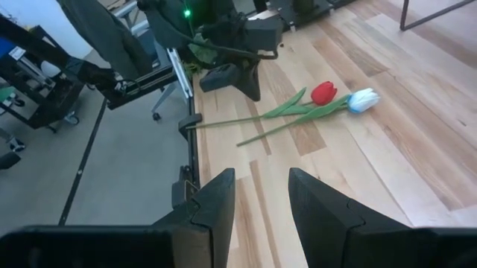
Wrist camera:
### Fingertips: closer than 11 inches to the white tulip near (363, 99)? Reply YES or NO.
NO.

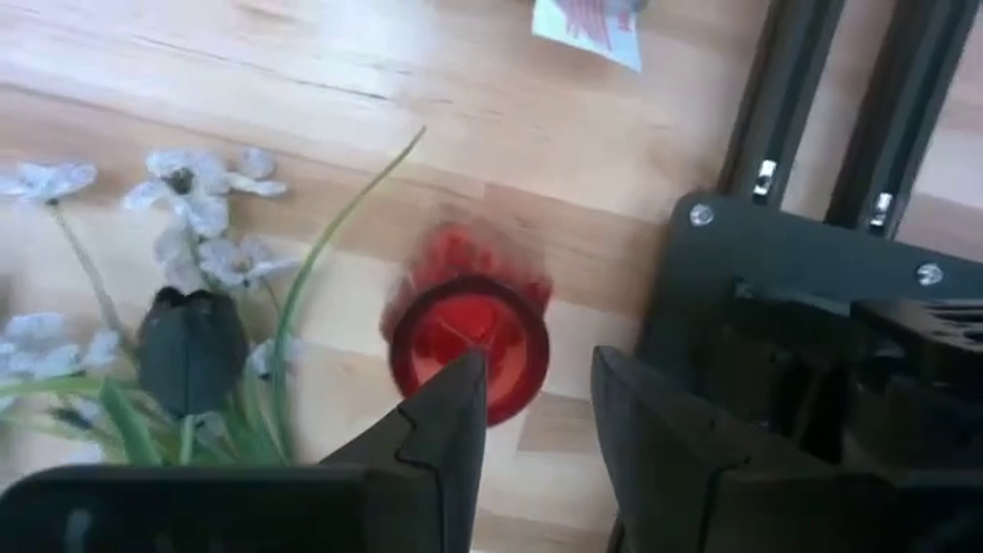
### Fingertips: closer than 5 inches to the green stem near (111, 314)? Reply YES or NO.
NO.

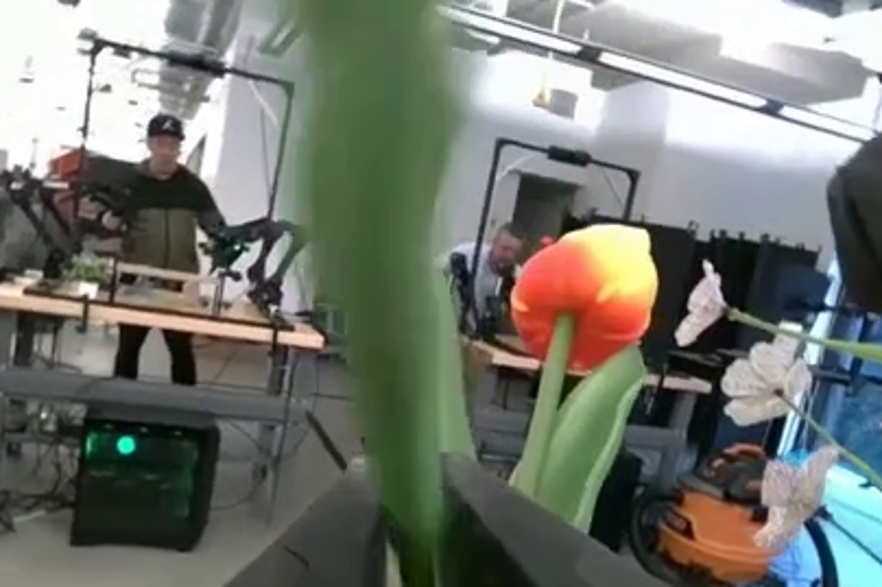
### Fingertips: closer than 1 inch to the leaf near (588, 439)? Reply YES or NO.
NO.

